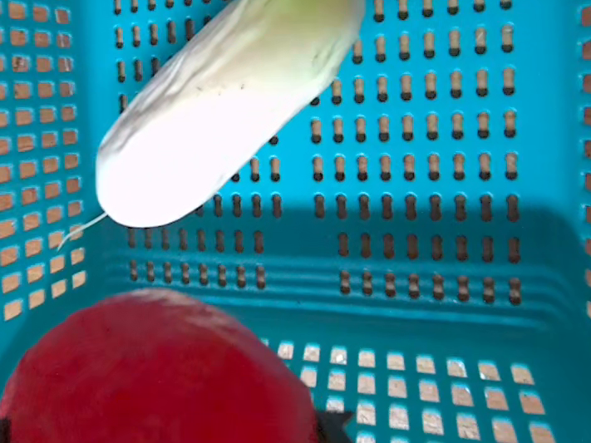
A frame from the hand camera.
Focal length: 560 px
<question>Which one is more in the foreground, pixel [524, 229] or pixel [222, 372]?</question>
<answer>Pixel [222, 372]</answer>
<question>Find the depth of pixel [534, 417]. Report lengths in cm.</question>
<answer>Approximately 21.9 centimeters</answer>
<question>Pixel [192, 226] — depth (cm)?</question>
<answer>Approximately 26.3 centimeters</answer>
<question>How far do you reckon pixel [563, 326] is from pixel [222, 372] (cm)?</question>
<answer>Approximately 19.3 centimeters</answer>
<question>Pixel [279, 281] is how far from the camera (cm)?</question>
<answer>Approximately 26.2 centimeters</answer>
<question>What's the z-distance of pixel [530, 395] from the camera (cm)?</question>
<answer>Approximately 22.9 centimeters</answer>
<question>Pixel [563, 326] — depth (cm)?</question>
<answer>Approximately 24.4 centimeters</answer>
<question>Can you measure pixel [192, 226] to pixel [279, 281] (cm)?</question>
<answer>Approximately 4.6 centimeters</answer>
